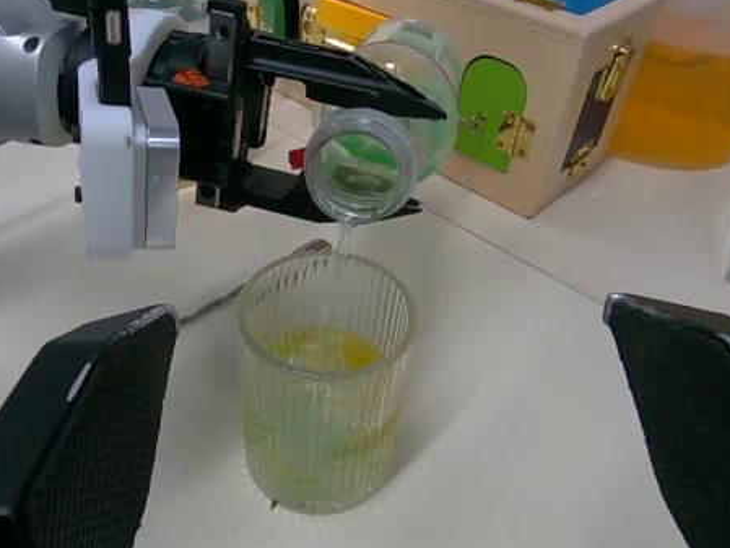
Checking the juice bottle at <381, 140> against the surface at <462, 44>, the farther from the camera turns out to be the surface at <462, 44>.
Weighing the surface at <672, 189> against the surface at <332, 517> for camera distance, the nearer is the surface at <332, 517>.
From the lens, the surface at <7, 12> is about 0.22 metres away.
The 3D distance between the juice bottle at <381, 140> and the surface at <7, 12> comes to 0.14 metres.
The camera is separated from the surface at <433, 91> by 0.25 metres.
